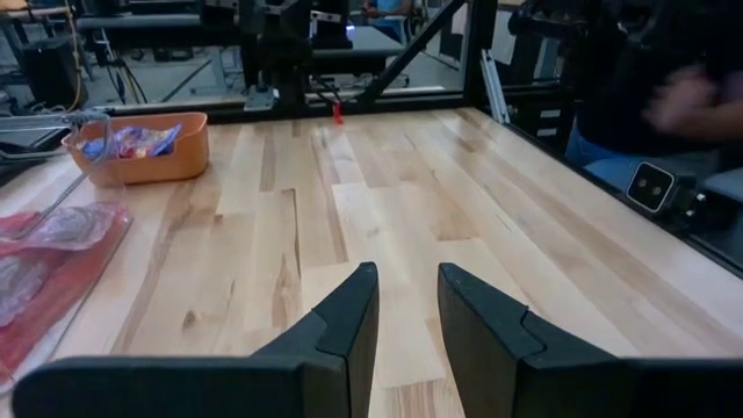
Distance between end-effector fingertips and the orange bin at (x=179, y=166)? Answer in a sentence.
The Euclidean distance from the gripper fingertips to the orange bin at (x=179, y=166) is 44.2 centimetres.
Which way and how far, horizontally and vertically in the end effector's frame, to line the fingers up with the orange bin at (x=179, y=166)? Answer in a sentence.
The gripper should go 25.4 centimetres to the left and 4.9 centimetres down.
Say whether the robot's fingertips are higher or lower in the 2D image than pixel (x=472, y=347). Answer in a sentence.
The robot's fingertips are higher in the 2D image.
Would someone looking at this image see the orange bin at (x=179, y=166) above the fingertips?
Yes.
